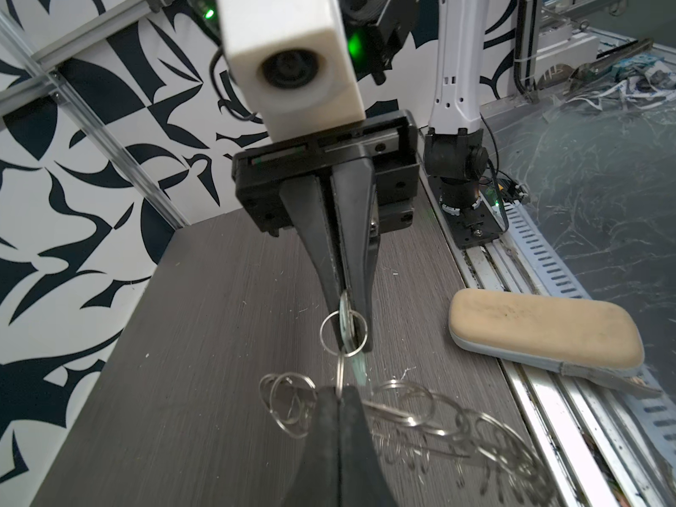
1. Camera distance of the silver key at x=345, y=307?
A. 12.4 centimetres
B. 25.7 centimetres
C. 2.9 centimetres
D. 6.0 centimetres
A
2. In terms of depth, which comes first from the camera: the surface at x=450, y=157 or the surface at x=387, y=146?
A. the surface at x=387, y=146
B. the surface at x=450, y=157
A
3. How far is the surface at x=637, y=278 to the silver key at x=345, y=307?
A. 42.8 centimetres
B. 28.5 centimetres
A
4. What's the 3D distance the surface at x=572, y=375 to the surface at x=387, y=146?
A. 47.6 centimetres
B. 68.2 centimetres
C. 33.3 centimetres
C
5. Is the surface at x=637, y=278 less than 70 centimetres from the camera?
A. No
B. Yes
B
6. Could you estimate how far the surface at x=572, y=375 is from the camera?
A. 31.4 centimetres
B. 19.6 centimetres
A
